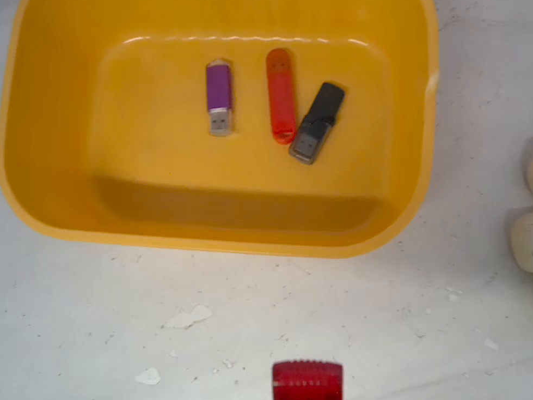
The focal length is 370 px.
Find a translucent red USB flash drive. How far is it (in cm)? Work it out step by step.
Location: (278, 60)
Opposite edges: (277, 48), (285, 143)
Apparent size = sqrt((285 - 277)^2 + (143 - 48)^2) = 95 px
Actual size: about 6.4 cm
Distance = focal length * actual size / apparent size = 370 * 6.4 / 95 = 24.9 cm
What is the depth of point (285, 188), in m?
0.260
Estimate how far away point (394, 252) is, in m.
0.251
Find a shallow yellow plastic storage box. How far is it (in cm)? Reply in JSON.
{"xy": [115, 169], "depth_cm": 27.4}
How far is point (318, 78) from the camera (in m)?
0.265
